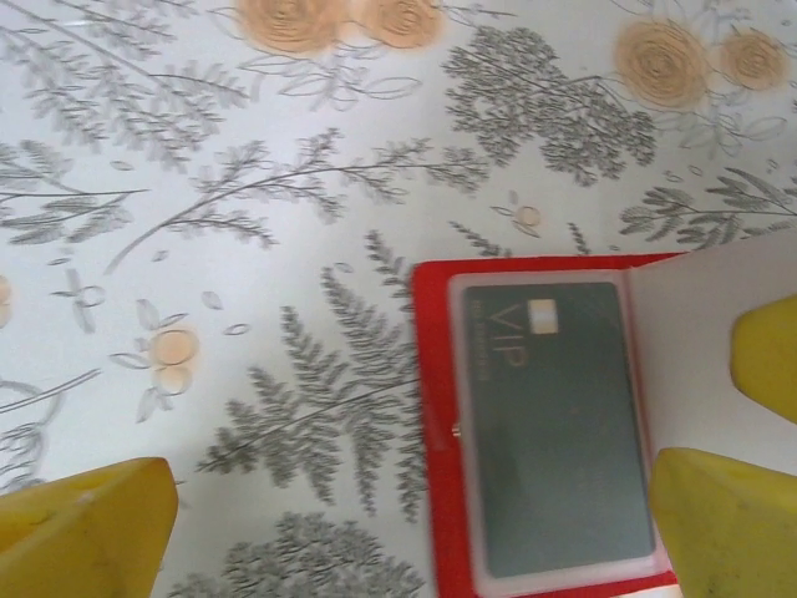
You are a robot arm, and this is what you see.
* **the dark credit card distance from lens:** 15.2 cm.
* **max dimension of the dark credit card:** 8.5 cm.
